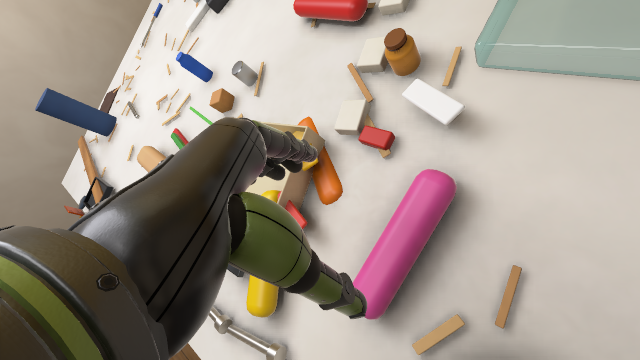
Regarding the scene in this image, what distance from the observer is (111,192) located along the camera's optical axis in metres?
1.043

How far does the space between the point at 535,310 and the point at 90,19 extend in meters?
3.092

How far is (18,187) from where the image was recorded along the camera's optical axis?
199.8 centimetres

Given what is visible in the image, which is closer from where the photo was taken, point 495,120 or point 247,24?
point 495,120

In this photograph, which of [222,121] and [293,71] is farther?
[293,71]

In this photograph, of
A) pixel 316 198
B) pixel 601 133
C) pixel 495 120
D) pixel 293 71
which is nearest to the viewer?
pixel 601 133

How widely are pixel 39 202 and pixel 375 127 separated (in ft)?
9.338

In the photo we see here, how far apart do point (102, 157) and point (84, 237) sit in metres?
1.564

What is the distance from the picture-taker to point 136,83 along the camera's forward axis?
4.391 feet

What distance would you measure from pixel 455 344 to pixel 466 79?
35.9 cm

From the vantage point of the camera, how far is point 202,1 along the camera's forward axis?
42.98 inches

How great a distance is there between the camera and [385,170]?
1.403ft

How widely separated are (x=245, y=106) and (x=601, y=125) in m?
0.676

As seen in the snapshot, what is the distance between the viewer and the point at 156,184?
8.2cm

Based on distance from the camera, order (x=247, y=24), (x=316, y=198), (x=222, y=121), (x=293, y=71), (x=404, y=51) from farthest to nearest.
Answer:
(x=247, y=24) → (x=293, y=71) → (x=316, y=198) → (x=404, y=51) → (x=222, y=121)

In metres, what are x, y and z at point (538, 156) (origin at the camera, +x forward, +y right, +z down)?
(0.321, 0.263, -0.028)

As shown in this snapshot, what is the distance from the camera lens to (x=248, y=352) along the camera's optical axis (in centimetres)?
46.6

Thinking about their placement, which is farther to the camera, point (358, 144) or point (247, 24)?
point (247, 24)

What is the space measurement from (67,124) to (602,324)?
3.021 metres

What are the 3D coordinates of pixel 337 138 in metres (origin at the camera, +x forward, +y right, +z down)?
(0.503, 0.033, -0.078)

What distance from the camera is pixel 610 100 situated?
0.300 metres

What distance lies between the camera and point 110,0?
218.2cm

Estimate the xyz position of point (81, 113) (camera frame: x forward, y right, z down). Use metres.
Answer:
(1.216, -1.090, -0.304)
